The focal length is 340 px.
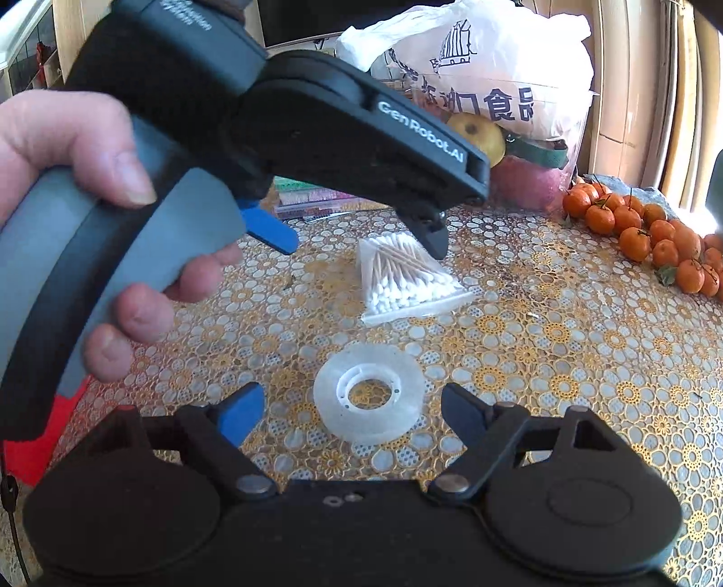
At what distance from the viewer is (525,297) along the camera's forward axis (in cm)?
23.2

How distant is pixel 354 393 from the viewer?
187mm

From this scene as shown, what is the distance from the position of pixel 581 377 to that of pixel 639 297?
0.124m

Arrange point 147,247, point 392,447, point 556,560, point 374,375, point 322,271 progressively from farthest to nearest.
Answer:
point 322,271
point 374,375
point 392,447
point 147,247
point 556,560

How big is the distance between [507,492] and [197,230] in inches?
4.51

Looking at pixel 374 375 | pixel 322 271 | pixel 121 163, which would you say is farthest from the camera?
pixel 322 271

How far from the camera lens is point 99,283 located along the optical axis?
7.4 centimetres

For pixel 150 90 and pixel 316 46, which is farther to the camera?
pixel 316 46

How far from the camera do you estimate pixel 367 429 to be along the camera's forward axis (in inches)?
6.40

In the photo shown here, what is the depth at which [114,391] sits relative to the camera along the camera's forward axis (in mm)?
205

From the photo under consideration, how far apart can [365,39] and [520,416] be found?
0.295 meters

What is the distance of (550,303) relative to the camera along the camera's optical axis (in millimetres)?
223

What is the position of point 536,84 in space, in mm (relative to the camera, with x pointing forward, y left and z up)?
(218, -162, 200)

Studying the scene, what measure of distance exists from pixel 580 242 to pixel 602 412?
7.86 inches

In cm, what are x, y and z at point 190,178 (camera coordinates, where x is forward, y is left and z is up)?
(9.7, 5.5, 4.3)

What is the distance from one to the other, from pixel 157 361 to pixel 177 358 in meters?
0.019

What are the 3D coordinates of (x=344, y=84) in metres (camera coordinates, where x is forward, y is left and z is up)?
(0.080, 0.003, 0.063)

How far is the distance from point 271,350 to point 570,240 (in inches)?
11.64

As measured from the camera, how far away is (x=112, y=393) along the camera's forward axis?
204mm

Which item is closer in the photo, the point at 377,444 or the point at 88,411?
the point at 377,444

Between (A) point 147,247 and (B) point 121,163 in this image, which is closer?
(B) point 121,163

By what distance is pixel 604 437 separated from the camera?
0.216 feet

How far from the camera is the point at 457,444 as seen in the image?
0.516 feet
